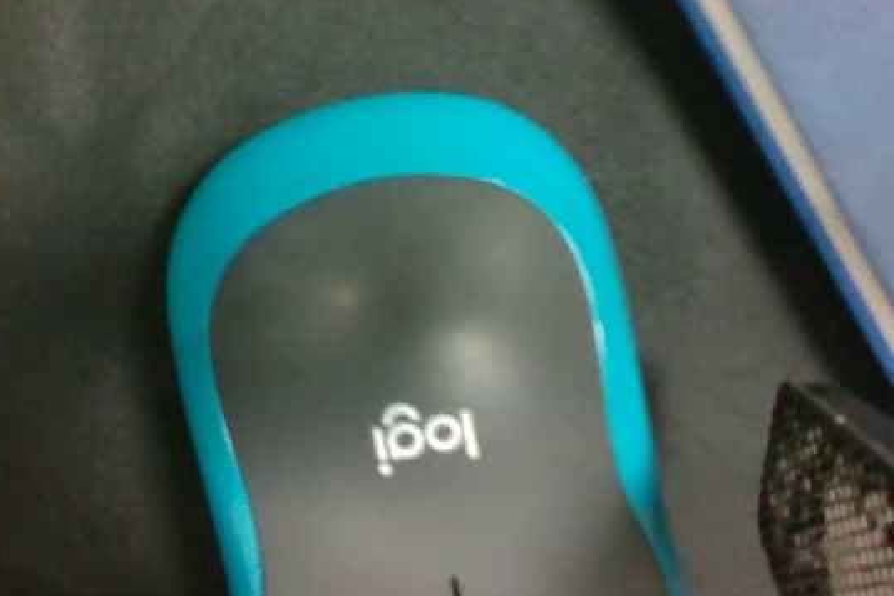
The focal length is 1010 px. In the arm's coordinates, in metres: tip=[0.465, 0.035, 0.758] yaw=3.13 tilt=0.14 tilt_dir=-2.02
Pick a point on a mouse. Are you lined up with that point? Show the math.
Mouse: pixel (400, 328)
Where the gripper would land: (394, 463)
Error right in the picture ≈ 0.001 m
Error up in the picture ≈ 0.019 m
Picture right, in the arm's axes = (cos(yaw), sin(yaw)) = (cos(3.13), sin(3.13)) = (-1.000, 0.012)
Picture up, in the arm's axes = (-sin(yaw), cos(yaw)) = (-0.012, -1.000)
Move = error right · picture right + error up · picture up = 0.001 · (-1.000, 0.012) + 0.019 · (-0.012, -1.000) = (-0.001, -0.019) m
New position = tip + move = (0.465, 0.035) + (-0.001, -0.019) = (0.464, 0.016) m
Length of the move = √((-0.001)² + (-0.019)²) = 0.019 m
Lined up (within 0.02 m)? 0.019 < 0.02, so yes
